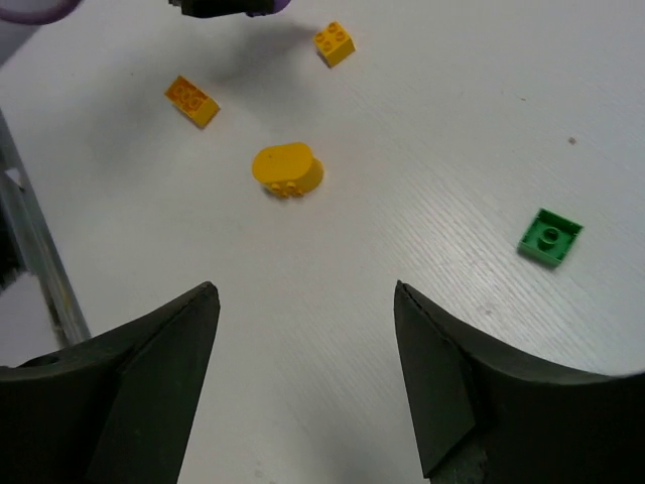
The distance between the camera and pixel column 223, row 292 comes out to 39.5 cm.
distance from pixel column 150, row 160 to pixel column 592, row 327 is roughly 47.8 cm
Looking at pixel column 592, row 327 and pixel column 150, row 160, the one further back is pixel column 150, row 160.
The camera is separated from pixel column 147, row 395 by 9.1 cm.
Out of pixel column 548, row 82 and pixel column 50, row 44, the one further from the camera is pixel column 50, row 44.
The vector from pixel column 147, row 395 to pixel column 548, row 82 has a length of 38.7 cm.
